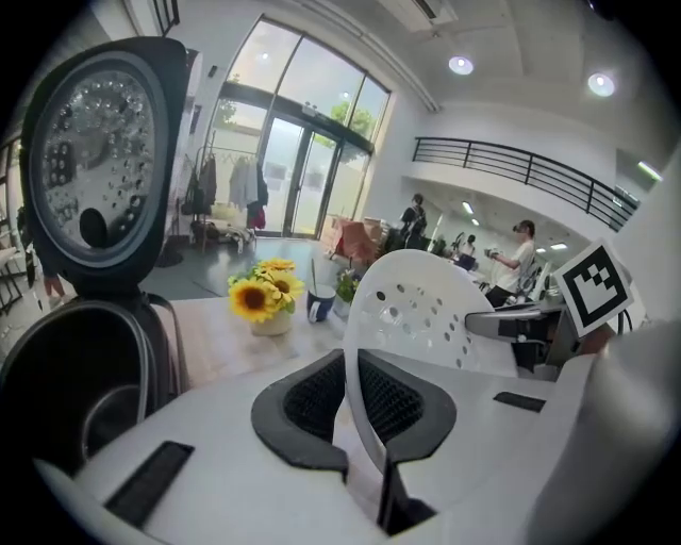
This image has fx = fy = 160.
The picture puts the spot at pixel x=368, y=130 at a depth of 3.22 meters.
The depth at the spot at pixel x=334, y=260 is 2.94 meters.
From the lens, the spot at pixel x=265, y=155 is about 2.36 meters away.
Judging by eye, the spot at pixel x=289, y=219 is 3.24 meters from the camera.
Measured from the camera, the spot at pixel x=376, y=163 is 3.47 meters away.
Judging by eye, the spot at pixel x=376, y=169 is 3.57 meters from the camera.
